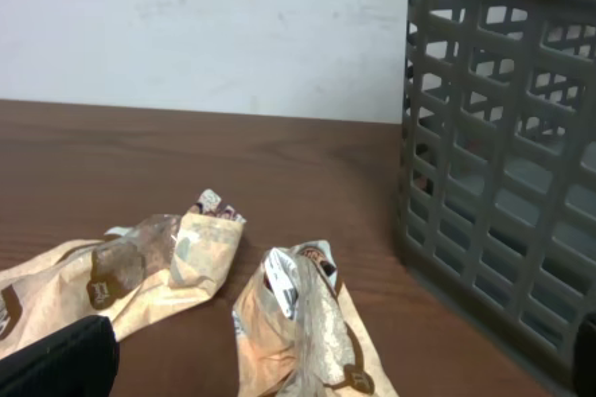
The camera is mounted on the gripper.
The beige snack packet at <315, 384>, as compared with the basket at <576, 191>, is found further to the left in the image.
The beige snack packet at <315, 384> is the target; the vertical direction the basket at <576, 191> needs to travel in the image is down.
